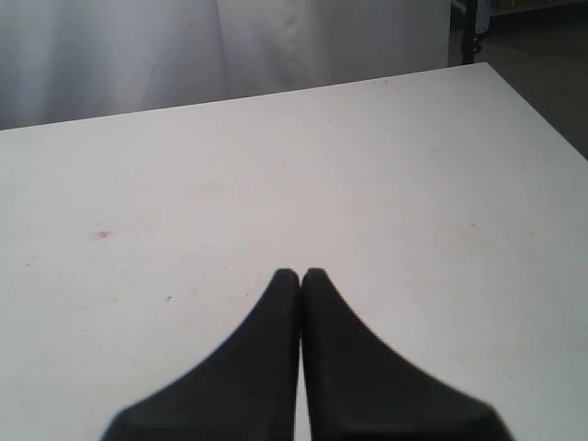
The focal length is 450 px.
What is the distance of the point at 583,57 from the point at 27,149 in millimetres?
2411

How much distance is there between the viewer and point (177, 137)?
1.983 feet

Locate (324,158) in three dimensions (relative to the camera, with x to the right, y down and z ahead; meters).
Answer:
(0.036, -0.049, 0.514)

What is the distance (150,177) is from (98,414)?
29.0 cm

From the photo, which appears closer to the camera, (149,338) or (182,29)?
(149,338)

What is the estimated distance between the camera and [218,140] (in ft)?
1.918

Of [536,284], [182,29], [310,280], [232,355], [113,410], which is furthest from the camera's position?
[182,29]

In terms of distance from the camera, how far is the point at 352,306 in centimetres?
33.8

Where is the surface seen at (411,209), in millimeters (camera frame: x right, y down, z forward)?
(110, 7, 421)

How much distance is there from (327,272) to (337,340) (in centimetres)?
29.1

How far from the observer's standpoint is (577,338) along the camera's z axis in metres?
0.294

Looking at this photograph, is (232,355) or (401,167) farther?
(401,167)

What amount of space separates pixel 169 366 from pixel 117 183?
0.276 m

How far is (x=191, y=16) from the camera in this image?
29.45 inches

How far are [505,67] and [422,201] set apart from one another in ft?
6.808

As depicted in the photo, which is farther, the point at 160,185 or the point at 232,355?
the point at 160,185

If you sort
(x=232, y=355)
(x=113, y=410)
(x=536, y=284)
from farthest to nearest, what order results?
(x=536, y=284) → (x=113, y=410) → (x=232, y=355)

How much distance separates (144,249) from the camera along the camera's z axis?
0.423 m

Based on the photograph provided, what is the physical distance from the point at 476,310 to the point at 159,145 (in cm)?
43.2

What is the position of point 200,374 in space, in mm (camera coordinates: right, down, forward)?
(-14, 26, 69)

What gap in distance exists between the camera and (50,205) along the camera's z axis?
1.659ft

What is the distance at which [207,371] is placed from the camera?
7.0 centimetres

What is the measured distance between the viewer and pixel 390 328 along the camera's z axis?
0.318m
